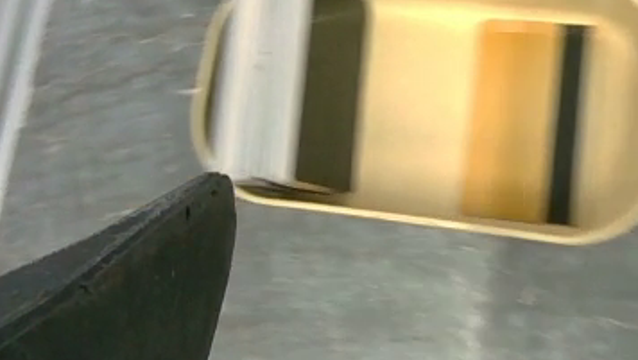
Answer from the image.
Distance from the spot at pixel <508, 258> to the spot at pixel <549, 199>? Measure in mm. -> 30mm
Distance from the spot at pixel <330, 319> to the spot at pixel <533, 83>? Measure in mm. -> 133mm
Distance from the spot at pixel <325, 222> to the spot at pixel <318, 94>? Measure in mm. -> 66mm
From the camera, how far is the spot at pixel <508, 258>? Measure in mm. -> 320mm
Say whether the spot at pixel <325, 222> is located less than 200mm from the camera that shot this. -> no
